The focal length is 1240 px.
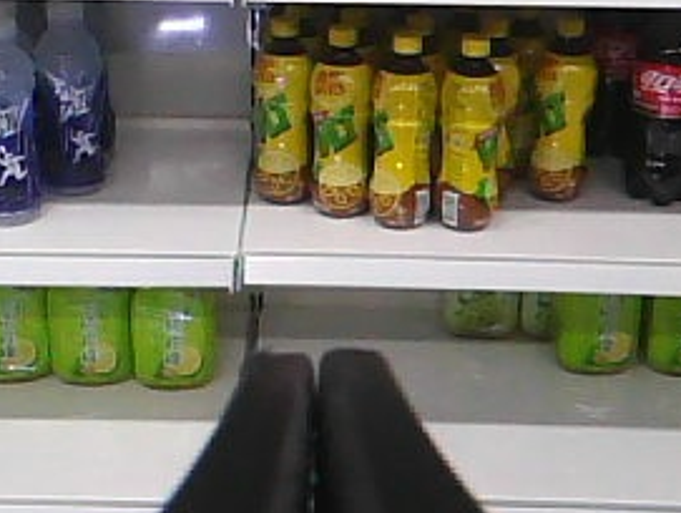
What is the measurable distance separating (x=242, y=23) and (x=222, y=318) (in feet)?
1.25

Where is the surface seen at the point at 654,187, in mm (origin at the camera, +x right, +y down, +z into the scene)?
(341, -76, 1366)

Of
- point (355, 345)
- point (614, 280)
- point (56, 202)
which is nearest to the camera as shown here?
point (614, 280)

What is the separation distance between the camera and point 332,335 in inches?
62.61

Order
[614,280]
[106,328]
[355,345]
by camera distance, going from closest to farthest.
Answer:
[614,280]
[106,328]
[355,345]

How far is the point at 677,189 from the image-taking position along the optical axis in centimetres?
136.8

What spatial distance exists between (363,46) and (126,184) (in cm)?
32.7

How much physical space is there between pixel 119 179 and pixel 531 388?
542mm

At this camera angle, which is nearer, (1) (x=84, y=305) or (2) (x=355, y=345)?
(1) (x=84, y=305)

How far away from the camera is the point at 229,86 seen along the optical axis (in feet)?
5.09

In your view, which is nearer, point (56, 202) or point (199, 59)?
point (56, 202)

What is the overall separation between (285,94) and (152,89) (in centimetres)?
31.0

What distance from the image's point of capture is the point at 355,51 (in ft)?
4.14

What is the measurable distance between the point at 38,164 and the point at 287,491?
127.0 centimetres

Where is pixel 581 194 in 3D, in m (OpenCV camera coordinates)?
(0.267, -0.069, 1.388)

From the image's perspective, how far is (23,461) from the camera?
136.9 cm

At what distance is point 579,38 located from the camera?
51.58 inches

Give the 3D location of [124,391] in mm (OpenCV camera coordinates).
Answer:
(-255, 157, 1485)

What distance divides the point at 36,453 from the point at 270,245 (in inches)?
14.16

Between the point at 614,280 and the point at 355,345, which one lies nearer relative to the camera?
the point at 614,280

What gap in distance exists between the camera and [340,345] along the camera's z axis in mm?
1568

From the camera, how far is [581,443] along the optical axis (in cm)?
141.3

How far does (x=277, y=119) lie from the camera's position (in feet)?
4.33
